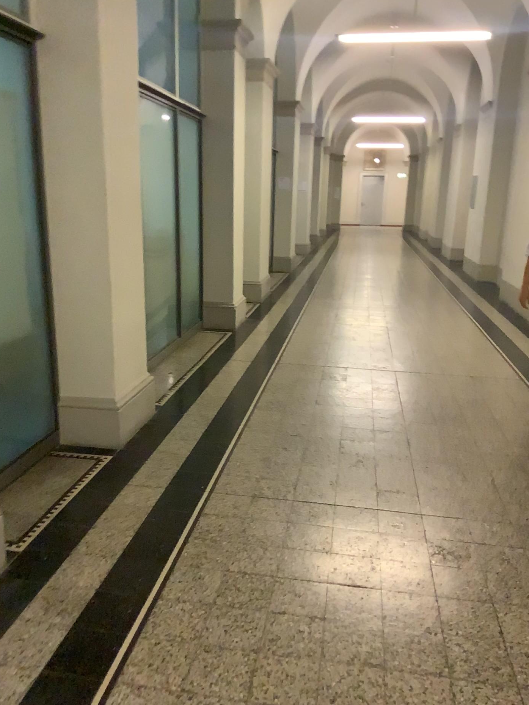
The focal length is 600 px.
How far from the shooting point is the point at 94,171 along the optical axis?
314cm

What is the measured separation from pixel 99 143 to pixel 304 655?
2562mm

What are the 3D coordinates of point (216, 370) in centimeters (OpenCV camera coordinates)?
(-39, 15, 492)

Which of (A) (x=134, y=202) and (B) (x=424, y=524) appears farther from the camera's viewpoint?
(A) (x=134, y=202)

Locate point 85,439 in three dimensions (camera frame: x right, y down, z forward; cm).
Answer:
(-103, 50, 349)

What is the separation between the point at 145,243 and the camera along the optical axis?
3.71 meters

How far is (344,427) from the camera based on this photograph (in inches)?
153

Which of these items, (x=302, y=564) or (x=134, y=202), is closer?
(x=302, y=564)

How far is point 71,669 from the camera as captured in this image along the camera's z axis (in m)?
1.86

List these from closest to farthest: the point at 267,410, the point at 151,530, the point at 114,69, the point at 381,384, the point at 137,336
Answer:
the point at 151,530, the point at 114,69, the point at 137,336, the point at 267,410, the point at 381,384

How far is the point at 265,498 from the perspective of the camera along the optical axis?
296cm

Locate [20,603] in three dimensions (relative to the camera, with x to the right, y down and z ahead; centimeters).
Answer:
(-86, 89, 214)

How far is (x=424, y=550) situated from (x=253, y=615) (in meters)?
0.83

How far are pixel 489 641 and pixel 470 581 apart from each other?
322 millimetres

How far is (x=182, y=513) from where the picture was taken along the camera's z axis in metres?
2.81

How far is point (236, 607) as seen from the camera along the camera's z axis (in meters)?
2.18

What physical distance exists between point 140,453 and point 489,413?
2393 mm

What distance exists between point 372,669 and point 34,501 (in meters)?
1.68

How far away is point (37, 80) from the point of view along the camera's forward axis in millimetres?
3066

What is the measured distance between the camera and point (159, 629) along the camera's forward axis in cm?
205

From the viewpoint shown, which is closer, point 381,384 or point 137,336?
point 137,336

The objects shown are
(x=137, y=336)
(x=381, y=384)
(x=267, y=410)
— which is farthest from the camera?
(x=381, y=384)

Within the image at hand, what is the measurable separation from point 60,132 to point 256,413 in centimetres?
208
